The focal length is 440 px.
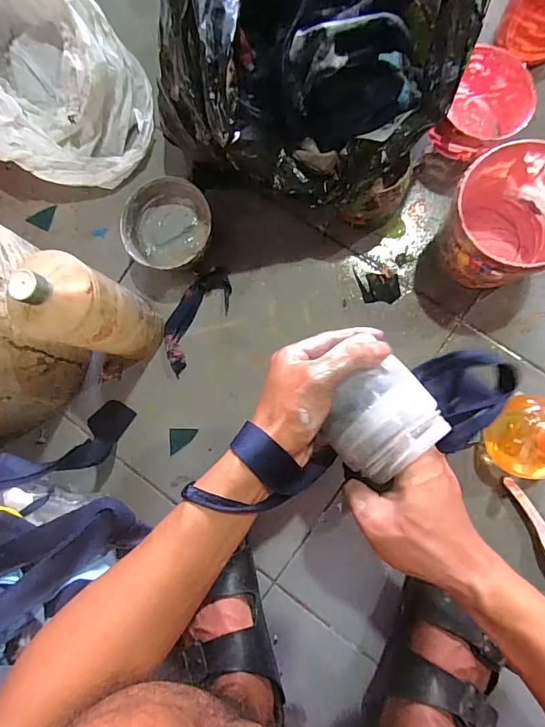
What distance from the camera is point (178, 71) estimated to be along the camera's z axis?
43.0 centimetres

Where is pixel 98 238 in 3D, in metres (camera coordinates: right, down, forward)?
(-0.247, -0.175, 0.613)

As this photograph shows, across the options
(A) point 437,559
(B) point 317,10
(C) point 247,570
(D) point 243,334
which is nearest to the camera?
(A) point 437,559

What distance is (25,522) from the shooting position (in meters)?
0.357

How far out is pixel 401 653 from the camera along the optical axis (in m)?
0.502

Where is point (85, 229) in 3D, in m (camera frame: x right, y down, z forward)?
(-0.267, -0.190, 0.616)

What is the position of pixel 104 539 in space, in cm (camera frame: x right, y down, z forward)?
(-15.0, 15.6, 38.1)

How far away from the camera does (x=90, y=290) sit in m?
0.391

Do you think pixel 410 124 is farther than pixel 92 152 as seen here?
No

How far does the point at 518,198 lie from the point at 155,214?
0.427 meters

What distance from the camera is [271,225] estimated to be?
1.841 ft

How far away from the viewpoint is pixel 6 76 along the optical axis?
63.5 cm

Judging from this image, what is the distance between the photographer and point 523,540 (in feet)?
1.704

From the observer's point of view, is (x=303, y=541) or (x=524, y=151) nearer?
(x=524, y=151)

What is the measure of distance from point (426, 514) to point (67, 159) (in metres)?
0.587

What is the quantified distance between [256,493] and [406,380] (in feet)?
0.465

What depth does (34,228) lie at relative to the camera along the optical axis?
61.6 cm

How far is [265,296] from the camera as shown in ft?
1.884

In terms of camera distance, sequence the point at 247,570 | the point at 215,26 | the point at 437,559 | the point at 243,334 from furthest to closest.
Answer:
the point at 243,334
the point at 247,570
the point at 215,26
the point at 437,559

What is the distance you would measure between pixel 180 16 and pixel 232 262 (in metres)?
0.258

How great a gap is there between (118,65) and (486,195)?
483mm

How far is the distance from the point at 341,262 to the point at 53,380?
38.2 centimetres

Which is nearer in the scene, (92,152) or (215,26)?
(215,26)
